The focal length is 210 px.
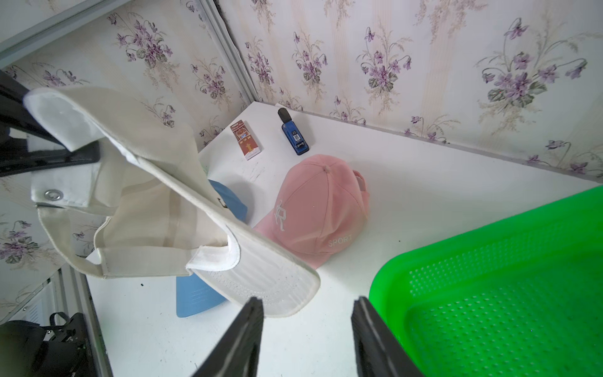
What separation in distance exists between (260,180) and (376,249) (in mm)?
328

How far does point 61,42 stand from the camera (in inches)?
18.79

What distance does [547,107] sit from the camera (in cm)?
34.3

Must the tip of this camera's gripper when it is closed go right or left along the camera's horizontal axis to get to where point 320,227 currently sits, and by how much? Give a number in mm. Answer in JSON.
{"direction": "right", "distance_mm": 27}

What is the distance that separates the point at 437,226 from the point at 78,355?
0.702m

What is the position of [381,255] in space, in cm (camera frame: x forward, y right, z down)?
(36.4, 13.4, 10.9)

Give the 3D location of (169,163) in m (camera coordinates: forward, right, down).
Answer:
(0.128, -0.082, -0.013)

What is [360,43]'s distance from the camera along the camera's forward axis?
46.8 cm

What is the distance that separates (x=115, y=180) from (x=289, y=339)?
1.018ft

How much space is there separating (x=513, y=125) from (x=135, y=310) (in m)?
0.819

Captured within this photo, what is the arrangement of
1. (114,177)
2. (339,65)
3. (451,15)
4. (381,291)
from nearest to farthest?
(114,177)
(381,291)
(451,15)
(339,65)

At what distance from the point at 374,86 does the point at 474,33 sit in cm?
19.9

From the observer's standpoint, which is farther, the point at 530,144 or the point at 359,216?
the point at 530,144

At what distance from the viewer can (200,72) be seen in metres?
0.707

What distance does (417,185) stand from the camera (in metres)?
0.421

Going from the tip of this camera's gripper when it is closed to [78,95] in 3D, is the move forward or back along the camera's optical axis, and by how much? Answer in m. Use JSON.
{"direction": "forward", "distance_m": 0.023}

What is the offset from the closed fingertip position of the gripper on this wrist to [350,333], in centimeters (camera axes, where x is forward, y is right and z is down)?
(21.9, 6.9, 15.2)

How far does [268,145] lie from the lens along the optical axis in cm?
64.0

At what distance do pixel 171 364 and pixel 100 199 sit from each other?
352 mm

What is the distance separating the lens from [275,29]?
58.7 cm

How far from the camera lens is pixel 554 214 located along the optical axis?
0.244 m

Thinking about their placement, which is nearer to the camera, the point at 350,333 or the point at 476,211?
the point at 350,333

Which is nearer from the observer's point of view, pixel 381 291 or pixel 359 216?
pixel 381 291

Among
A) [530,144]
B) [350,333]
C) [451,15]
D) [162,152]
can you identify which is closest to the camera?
[162,152]

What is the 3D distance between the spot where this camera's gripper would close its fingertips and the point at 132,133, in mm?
133

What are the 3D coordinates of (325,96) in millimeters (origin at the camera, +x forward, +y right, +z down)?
(629, 65, -251)

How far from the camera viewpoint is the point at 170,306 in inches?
16.82
